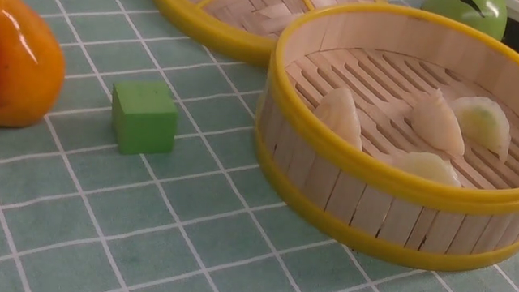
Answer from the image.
Prompt: Could you tell me whether the dumpling at (477, 110) would fit into a gap 1.5 cm wide?
Response: no

Prompt: How far back from the lens is the dumpling at (477, 110)? I need it in cm.
Response: 54.4

Prompt: What length does the dumpling at (477, 110) have? I need it in cm.
Response: 5.2

